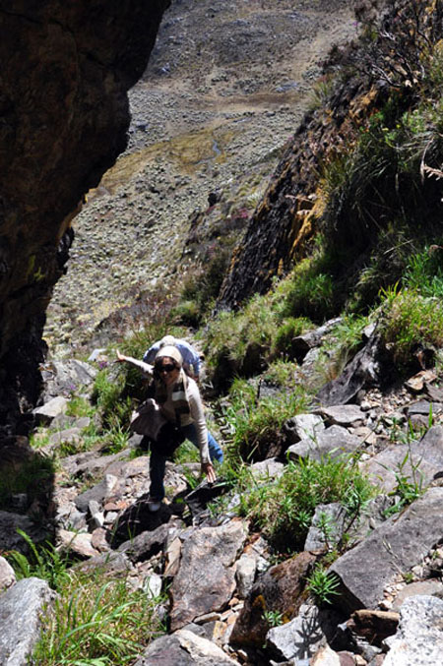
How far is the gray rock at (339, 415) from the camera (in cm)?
397.1
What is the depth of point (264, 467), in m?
3.741
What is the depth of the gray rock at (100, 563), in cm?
342.2
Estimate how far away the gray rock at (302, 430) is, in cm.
396.7
